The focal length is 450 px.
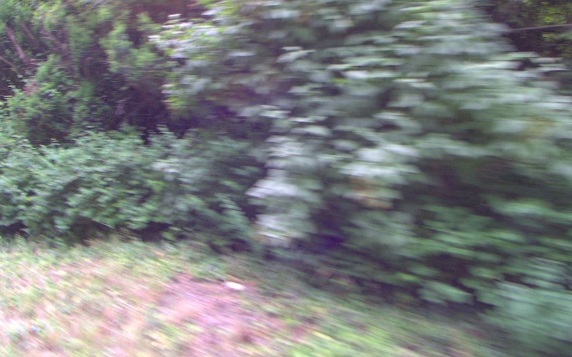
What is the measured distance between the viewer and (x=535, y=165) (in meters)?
2.44

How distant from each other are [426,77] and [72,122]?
427 centimetres

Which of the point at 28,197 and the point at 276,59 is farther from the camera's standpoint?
the point at 28,197

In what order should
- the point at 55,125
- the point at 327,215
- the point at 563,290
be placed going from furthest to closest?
the point at 55,125, the point at 327,215, the point at 563,290

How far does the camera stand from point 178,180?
3.78 meters

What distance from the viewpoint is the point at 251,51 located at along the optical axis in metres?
3.61

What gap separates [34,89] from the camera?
15.7 ft

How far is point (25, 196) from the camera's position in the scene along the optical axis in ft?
16.7

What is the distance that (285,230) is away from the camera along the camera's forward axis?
8.03ft

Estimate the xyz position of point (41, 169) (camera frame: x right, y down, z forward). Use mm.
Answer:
(-2519, -89, 4543)

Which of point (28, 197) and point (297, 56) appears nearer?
point (297, 56)

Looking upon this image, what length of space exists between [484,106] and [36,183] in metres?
4.12

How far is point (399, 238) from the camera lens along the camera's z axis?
8.43 feet

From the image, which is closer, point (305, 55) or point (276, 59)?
point (305, 55)

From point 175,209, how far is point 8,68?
3.63 meters

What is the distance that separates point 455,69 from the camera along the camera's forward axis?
246 cm

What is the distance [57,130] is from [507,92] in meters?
4.59

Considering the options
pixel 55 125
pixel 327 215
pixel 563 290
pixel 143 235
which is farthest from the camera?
pixel 55 125

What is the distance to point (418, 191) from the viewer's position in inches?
108

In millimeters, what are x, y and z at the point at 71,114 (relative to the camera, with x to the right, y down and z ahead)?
(-2792, -802, 5742)

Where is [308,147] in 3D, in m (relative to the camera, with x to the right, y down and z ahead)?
(0.14, -0.18, 2.75)

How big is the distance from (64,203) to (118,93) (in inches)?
55.3

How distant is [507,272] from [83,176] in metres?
3.53
